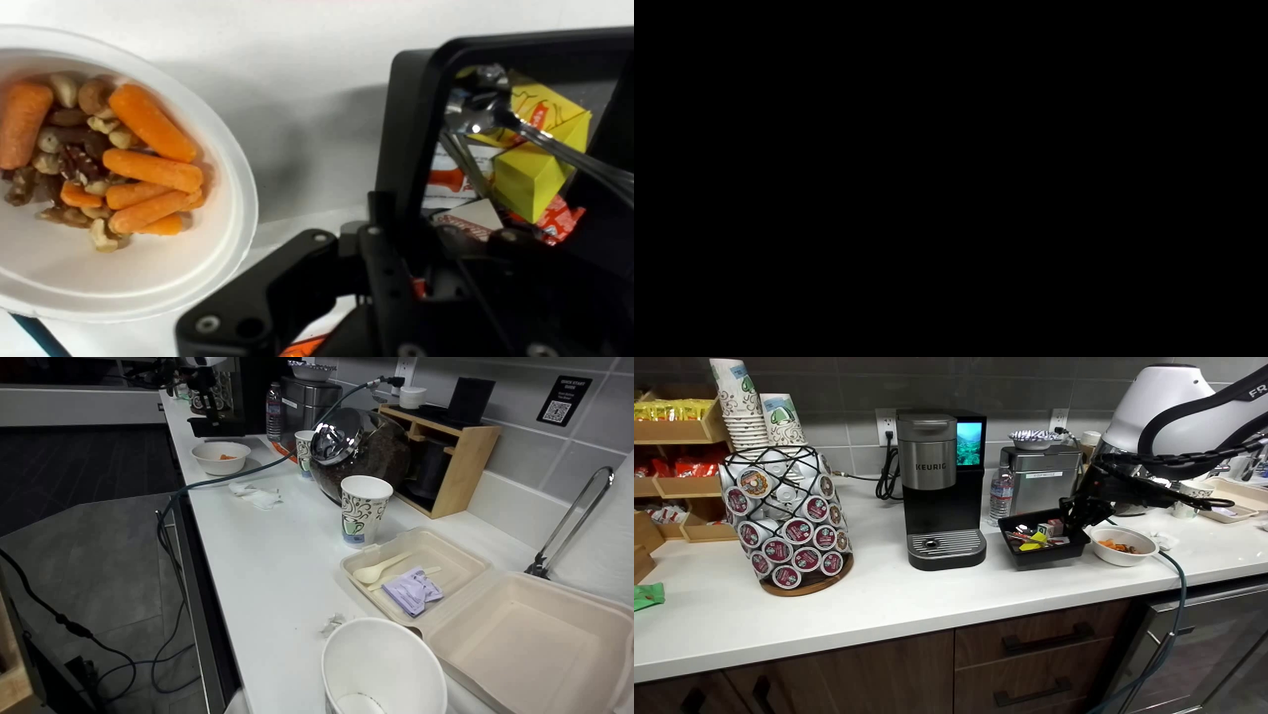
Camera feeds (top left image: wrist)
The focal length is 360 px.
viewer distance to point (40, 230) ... 20.3 cm
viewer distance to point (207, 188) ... 21.5 cm
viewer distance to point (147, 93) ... 18.4 cm
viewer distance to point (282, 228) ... 25.2 cm
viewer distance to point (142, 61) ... 13.3 cm
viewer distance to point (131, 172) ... 18.8 cm
